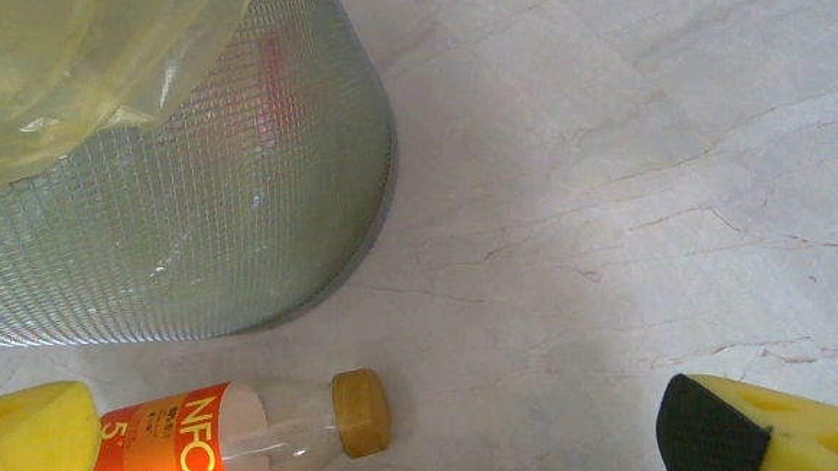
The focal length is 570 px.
jaw tip to the orange label located at x=159, y=467 distance (millimetres) = 223
left/right shift for the orange NFC bottle (millimetres; use signs: + is right) = -66
the orange NFC bottle above/below tool axis (wrist cam) (millimetres; use signs: + is up) = -151
forward gap from the gripper tips along the gripper's axis to the orange NFC bottle (millimetres) = 121
